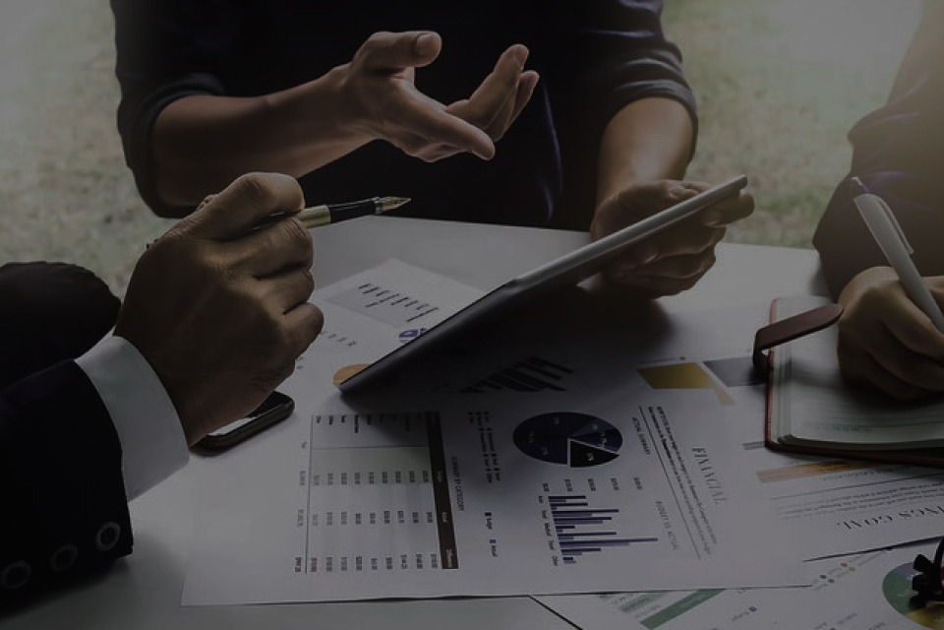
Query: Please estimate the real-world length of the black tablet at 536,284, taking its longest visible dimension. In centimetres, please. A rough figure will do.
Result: around 23 centimetres
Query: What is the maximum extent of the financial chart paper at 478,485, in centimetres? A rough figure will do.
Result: Roughly 26 centimetres.
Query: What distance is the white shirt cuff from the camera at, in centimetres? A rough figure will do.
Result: It's about 70 centimetres away.
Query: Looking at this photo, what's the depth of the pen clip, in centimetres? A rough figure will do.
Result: Roughly 83 centimetres from the viewpoint.
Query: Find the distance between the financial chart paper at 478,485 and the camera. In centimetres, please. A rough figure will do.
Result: Roughly 73 centimetres from the viewpoint.
